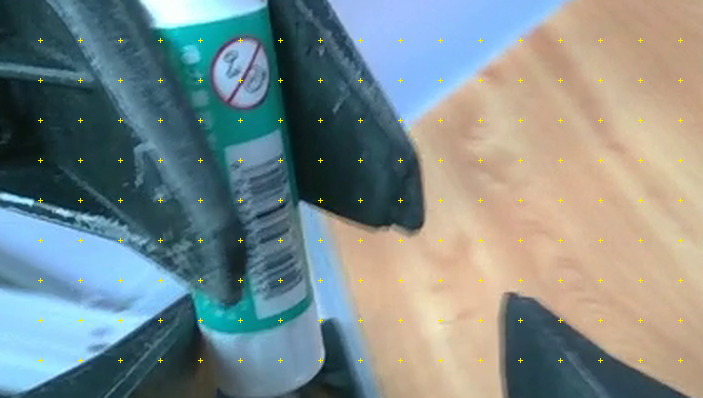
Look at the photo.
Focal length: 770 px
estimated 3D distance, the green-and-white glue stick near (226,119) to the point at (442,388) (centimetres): 47
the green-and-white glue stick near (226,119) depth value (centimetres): 11
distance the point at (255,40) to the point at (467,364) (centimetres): 47
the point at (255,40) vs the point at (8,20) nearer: point at (255,40)
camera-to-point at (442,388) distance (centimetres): 55
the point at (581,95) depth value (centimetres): 60
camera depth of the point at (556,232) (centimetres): 56
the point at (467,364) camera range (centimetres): 55
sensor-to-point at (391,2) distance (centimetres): 71
